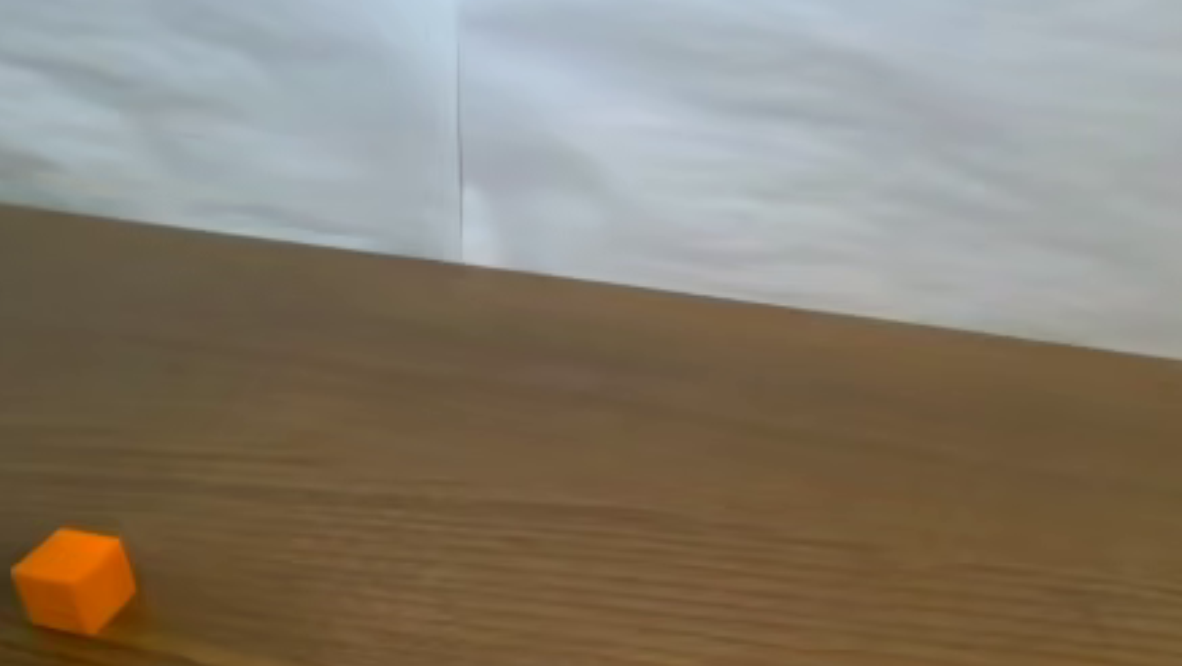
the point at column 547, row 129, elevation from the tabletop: 10.3cm
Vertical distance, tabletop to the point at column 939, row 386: 0.0cm
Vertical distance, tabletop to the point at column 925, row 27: 18.7cm
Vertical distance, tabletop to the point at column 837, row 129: 12.4cm
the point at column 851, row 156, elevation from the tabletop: 10.8cm
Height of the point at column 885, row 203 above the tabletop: 8.1cm
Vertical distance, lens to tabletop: 25.1cm
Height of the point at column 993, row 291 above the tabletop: 3.1cm
